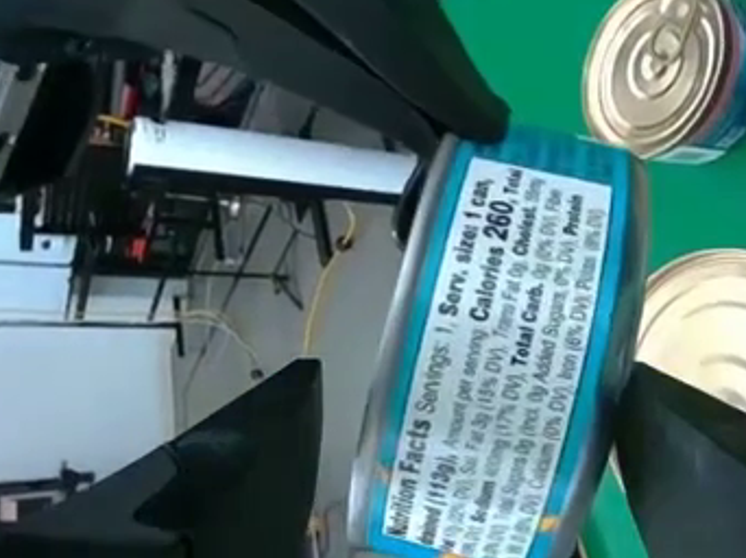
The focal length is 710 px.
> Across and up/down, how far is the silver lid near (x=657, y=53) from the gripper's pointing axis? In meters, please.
right by 0.100 meters; up by 0.036 meters
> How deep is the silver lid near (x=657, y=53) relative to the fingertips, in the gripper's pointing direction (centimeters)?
23.3 centimeters
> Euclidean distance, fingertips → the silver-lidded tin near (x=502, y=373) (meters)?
0.027 meters
